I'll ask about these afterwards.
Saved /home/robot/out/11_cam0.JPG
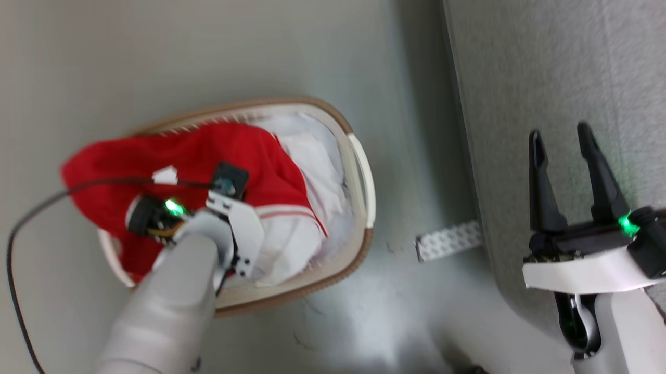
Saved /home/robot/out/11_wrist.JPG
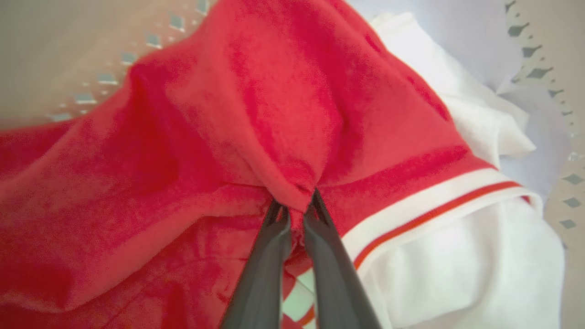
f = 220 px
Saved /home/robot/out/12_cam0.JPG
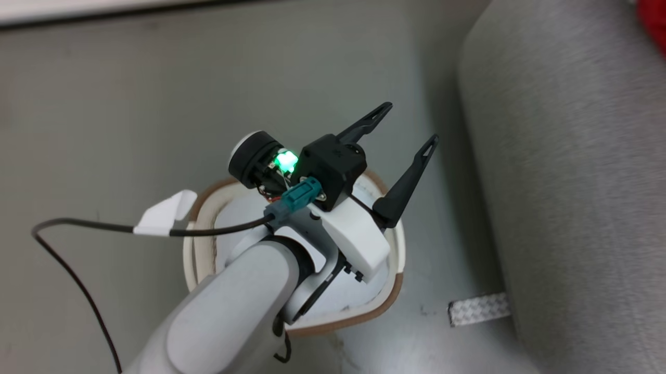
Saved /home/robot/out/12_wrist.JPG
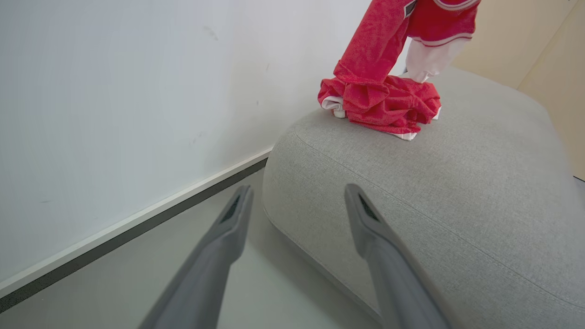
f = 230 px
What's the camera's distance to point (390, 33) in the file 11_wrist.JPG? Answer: About 13.8cm.
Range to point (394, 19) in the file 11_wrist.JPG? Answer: 13.7cm from the camera.
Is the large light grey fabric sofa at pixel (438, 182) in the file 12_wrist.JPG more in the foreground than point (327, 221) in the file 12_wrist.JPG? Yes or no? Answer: yes
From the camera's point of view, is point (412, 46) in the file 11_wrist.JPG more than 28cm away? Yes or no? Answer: no
